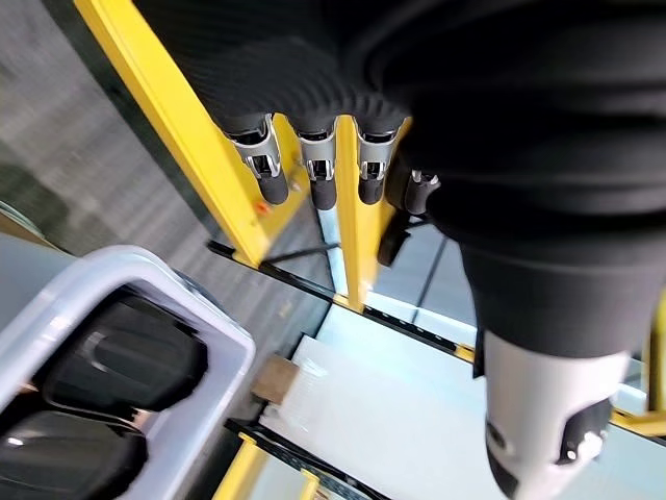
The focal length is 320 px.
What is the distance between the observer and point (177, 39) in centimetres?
6.9

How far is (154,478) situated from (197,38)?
64.4cm

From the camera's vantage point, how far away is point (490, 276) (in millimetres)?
61

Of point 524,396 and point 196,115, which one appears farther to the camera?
point 196,115

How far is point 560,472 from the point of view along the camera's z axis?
71 mm

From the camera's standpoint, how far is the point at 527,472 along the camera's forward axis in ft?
0.24

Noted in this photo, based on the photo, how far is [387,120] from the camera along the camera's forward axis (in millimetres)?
100

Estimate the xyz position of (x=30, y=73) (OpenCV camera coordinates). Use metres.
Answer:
(-0.520, -0.329, 0.541)

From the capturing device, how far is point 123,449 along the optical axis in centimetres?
46.5

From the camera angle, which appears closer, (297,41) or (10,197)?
(297,41)

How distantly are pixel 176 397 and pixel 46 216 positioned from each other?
44.8 cm

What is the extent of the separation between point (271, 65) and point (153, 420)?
612 mm

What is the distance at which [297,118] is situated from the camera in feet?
0.33

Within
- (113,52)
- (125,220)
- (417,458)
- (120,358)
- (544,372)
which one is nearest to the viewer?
(544,372)

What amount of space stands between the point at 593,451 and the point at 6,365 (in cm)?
33.8

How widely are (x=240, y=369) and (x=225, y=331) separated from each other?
0.414 feet

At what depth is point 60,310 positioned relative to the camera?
25.0 cm

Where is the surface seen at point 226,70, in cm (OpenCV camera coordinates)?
(-2.6, -4.6, 7.6)

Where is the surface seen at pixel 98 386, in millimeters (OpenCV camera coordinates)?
(-291, 142, 394)

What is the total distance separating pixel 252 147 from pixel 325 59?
2.96 inches

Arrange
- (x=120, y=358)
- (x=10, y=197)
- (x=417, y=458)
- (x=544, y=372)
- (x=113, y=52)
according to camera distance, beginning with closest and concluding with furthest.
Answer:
(x=544, y=372) < (x=120, y=358) < (x=113, y=52) < (x=10, y=197) < (x=417, y=458)

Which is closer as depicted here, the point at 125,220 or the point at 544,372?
the point at 544,372

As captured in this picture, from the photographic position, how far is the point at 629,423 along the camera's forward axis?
810 mm
